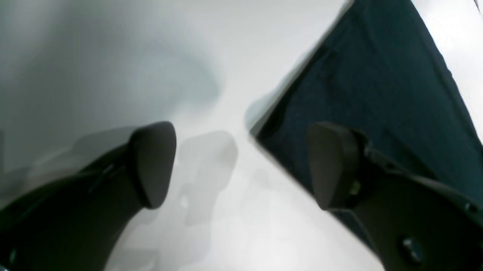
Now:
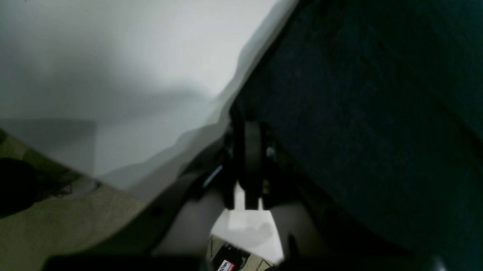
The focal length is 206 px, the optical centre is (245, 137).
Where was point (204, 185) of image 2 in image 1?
on the gripper
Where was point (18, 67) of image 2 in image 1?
out of view
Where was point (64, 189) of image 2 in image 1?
out of view
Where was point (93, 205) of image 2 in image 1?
out of view
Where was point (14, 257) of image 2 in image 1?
out of view
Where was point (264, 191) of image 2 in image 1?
on the gripper
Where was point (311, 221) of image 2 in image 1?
on the gripper
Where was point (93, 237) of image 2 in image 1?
out of view
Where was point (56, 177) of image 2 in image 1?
out of view
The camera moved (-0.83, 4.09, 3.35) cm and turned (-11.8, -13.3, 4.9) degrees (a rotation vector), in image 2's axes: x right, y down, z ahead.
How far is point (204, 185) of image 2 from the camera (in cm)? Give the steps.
Same point in image 1: it moves with the camera, so can't triangulate
Depth by eye ≈ 7.5 cm
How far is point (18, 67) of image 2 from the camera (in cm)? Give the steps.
Same point in image 1: out of view, so can't triangulate
Depth by eye ≈ 9.9 cm
